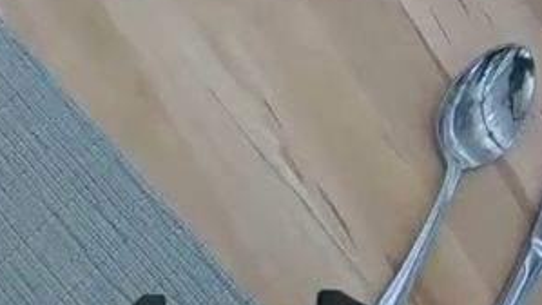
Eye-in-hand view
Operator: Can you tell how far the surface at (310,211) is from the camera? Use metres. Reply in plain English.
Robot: The range from the camera to the surface at (310,211) is 0.277 m.
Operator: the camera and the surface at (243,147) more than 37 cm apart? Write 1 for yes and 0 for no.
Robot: 0
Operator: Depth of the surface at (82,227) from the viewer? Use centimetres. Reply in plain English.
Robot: Looking through the camera, the surface at (82,227) is about 25.3 cm away.
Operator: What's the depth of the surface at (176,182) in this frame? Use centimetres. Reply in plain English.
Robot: The camera sees the surface at (176,182) at a depth of 26.8 cm.
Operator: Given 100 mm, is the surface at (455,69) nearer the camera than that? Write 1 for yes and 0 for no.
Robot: 0
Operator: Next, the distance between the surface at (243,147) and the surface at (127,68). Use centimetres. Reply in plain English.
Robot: The distance from the surface at (243,147) to the surface at (127,68) is 6.7 cm.
